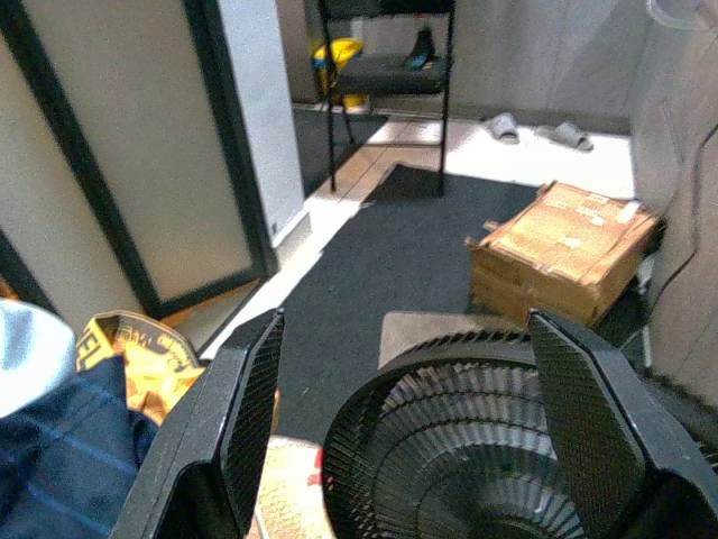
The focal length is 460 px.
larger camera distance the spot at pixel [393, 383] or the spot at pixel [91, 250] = the spot at pixel [91, 250]
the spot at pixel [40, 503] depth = 0.200 m
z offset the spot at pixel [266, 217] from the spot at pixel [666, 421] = 1.106 m
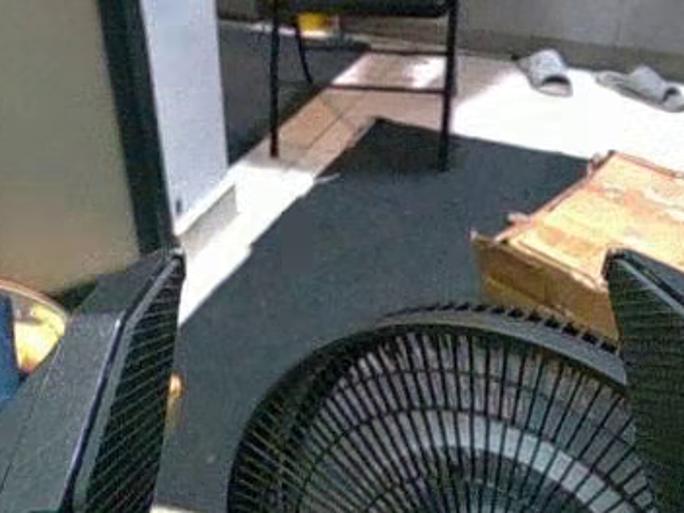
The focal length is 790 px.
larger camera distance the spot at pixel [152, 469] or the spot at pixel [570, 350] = the spot at pixel [570, 350]
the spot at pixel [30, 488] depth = 0.071 m
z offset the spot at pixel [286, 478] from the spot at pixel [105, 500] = 0.422 m
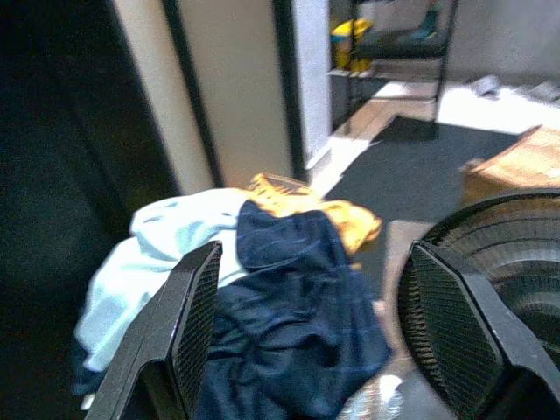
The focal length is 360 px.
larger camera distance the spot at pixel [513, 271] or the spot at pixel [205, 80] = the spot at pixel [205, 80]
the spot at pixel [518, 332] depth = 0.071 m
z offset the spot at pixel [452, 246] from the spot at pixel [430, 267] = 0.317 m
